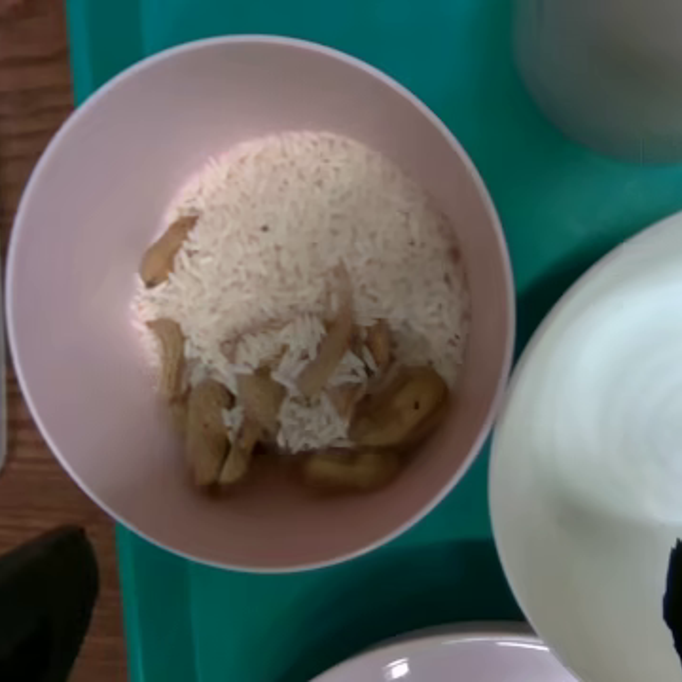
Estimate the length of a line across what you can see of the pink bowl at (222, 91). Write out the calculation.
Physical span ≈ 12.0 cm
Opposite edges: (259, 36), (259, 571)
Span in pixels = 571 − 36 = 535 px
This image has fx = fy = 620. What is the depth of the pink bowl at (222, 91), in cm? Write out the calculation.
Depth = focal length × physical span / span in pixels = 620 × 12.0 / 535 = 13.9 cm
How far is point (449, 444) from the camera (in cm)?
14.5
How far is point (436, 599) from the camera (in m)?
0.188
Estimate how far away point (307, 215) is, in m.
0.166
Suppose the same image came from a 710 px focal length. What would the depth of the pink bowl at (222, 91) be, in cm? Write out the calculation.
Depth = focal length × physical span / span in pixels = 710 × 12.0 / 535 = 15.9 cm
